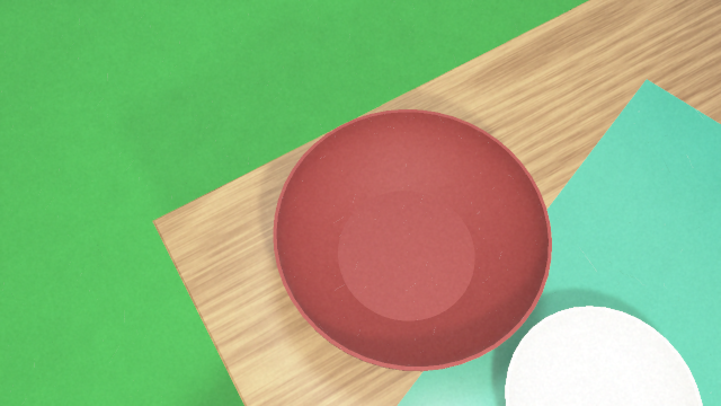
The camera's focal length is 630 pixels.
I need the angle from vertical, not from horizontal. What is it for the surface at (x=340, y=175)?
about 46°

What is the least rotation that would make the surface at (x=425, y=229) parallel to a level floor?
about 0°

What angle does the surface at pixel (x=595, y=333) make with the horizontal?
about 42°

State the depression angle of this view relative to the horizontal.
about 66°

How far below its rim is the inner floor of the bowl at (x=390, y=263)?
about 6.2 cm

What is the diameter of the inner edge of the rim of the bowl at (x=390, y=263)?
about 22.6 cm

